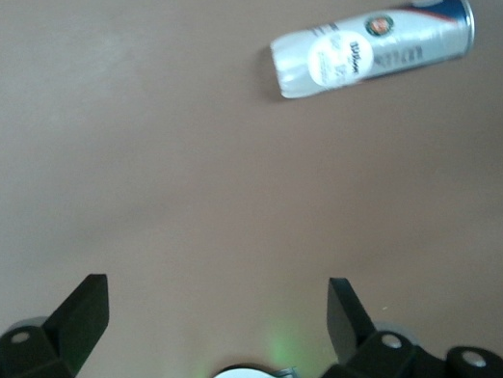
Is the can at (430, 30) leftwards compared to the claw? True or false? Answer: false
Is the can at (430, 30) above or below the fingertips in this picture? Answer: above
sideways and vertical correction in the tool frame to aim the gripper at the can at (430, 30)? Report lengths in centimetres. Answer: 20.9 to the right; 17.6 up
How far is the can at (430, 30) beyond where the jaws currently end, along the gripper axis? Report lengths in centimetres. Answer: 24.4
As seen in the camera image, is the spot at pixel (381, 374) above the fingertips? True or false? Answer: false
